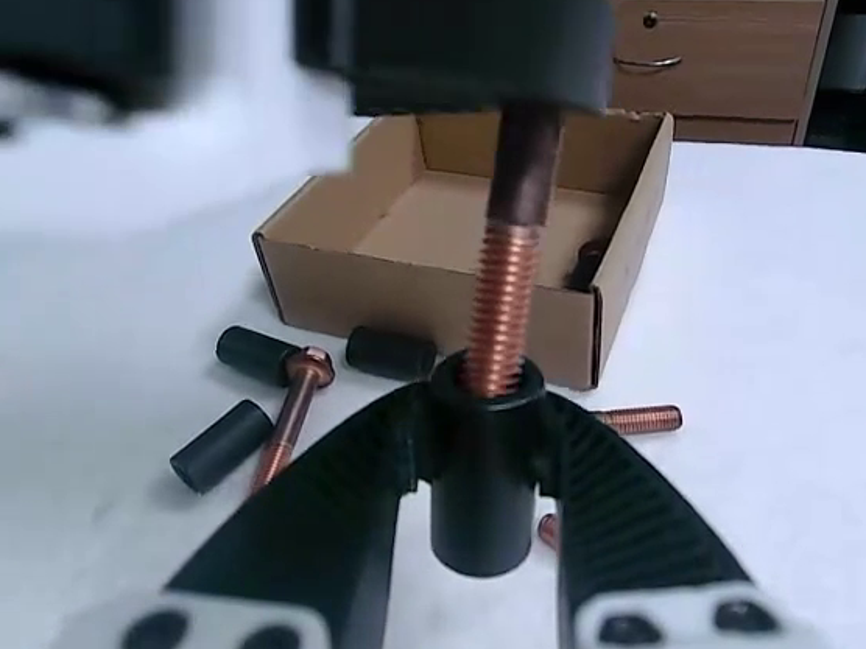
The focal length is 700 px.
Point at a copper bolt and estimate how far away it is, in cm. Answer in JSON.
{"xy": [309, 369], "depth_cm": 28.4}
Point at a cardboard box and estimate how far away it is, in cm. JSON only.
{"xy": [405, 207], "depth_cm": 40.9}
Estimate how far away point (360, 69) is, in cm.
6.9
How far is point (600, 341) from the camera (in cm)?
27.3
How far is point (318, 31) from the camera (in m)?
0.07
